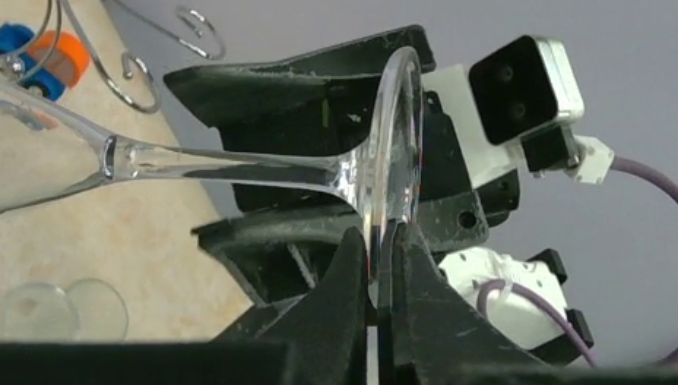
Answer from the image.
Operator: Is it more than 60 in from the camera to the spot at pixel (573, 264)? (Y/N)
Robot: N
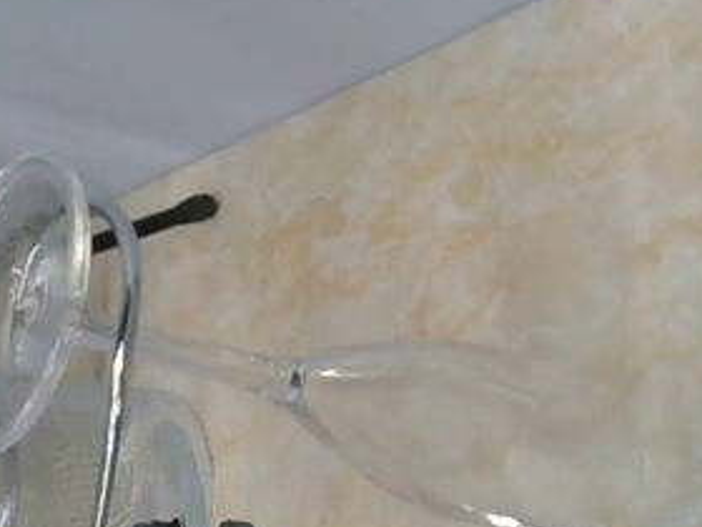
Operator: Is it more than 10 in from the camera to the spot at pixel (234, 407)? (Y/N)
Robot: Y
